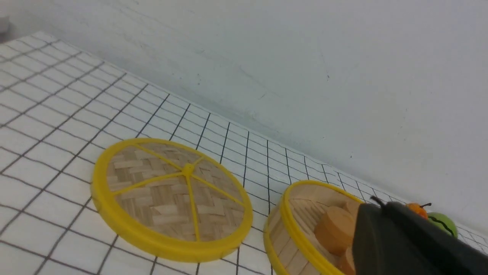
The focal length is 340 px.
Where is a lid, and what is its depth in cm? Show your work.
Location: (170, 196)
Endpoints: (95, 171), (248, 230)
Size in pixels = sqrt((248 - 95)^2 + (230 - 171)^2) = 164 px
Physical size ≈ 20.8 cm
Distance = focal length * physical size / size in pixels = 340 * 20.8 / 164 = 43.1 cm
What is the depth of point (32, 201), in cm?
36.9
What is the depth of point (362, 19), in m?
0.68
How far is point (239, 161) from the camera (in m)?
0.65
